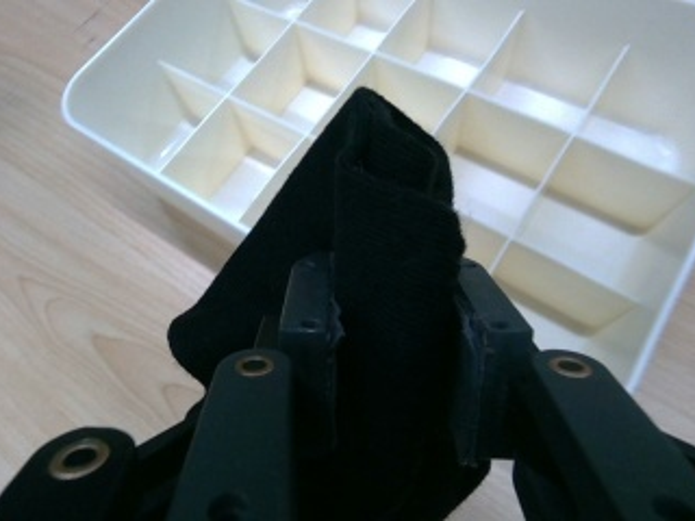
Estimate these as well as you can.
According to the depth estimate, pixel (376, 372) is 3 in from the camera.
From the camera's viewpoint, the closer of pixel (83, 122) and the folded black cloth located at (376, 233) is the folded black cloth located at (376, 233).
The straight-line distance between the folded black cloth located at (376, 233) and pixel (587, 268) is 8 in.
